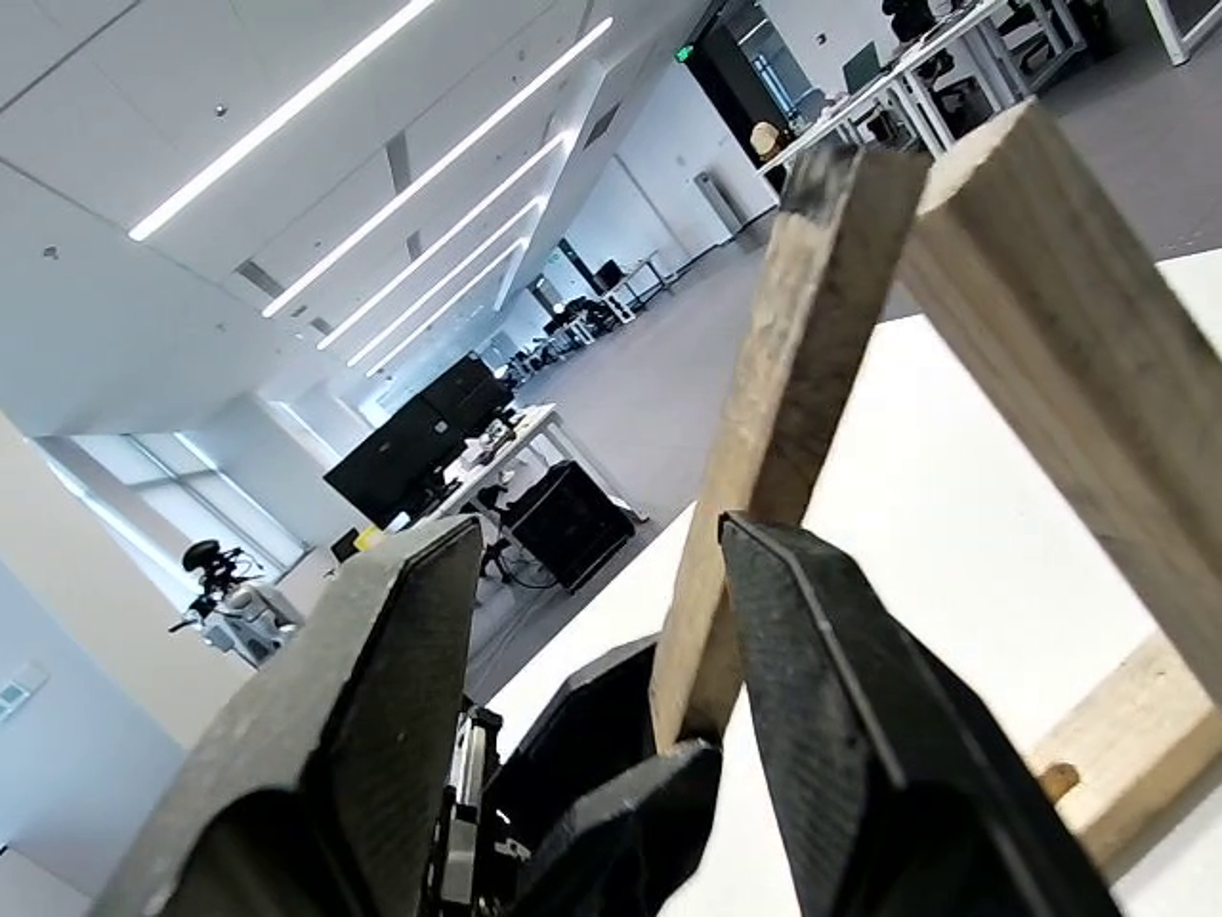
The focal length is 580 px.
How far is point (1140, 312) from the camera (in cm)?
9.7
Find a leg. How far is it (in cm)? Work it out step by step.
Position in the image: (776, 423)
Endpoints: (676, 740), (867, 147)
Size in the image = sqrt((867 - 676)**2 + (740 - 147)**2) = 623 px
Actual size ~ 10.4 cm
Depth = focal length * actual size / size in the image = 580 * 10.4 / 623 = 9.7 cm
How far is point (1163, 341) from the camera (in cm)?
9.7
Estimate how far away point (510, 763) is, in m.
0.174
